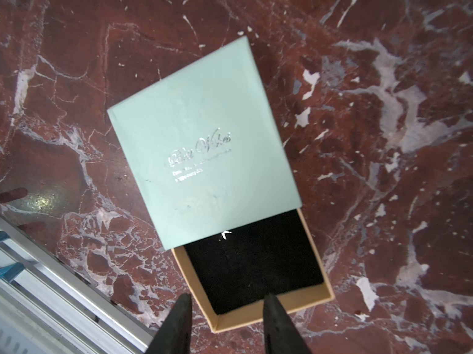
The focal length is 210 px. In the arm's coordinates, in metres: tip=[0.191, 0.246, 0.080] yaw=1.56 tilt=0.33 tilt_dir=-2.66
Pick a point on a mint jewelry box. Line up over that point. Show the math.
Mint jewelry box: pixel (196, 129)
Where the gripper would land: (238, 248)
Offset right in the picture ≈ -0.024 m
Offset up in the picture ≈ 0.075 m
Picture right, in the arm's axes = (cos(yaw), sin(yaw)) = (cos(1.56), sin(1.56)) = (0.011, 1.000)
Picture up, in the arm's axes = (-sin(yaw), cos(yaw)) = (-1.000, 0.011)
Move = offset right × picture right + offset up × picture up = -0.024 × (0.011, 1.000) + 0.075 × (-1.000, 0.011) = (-0.075, -0.023) m
Goal = tip + move = (0.191, 0.246) + (-0.075, -0.023) = (0.116, 0.223) m
Length of the move = √((-0.075)² + (-0.023)²) = 0.078 m
Lined up to begin with (within 0.02 m)? 0.078 ≥ 0.02, so no
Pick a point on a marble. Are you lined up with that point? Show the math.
Marble: pixel (394, 82)
Where the gripper would land: (238, 248)
Offset right in the picture ≈ 0.095 m
Offset up in the picture ≈ 0.104 m
Picture right, in the arm's axes = (cos(yaw), sin(yaw)) = (cos(1.56), sin(1.56)) = (0.011, 1.000)
Picture up, in the arm's axes = (-sin(yaw), cos(yaw)) = (-1.000, 0.011)
Move = offset right × picture right + offset up × picture up = 0.095 × (0.011, 1.000) + 0.104 × (-1.000, 0.011) = (-0.103, 0.096) m
Goal = tip + move = (0.191, 0.246) + (-0.103, 0.096) = (0.088, 0.342) m
Length of the move = √((-0.103)² + 0.096²) = 0.141 m
Lined up (within 0.02 m)? 0.141 ≥ 0.02, so no
